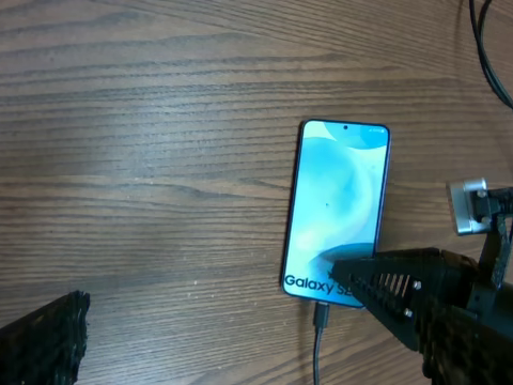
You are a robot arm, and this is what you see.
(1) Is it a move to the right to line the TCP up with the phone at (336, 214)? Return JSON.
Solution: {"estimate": true}
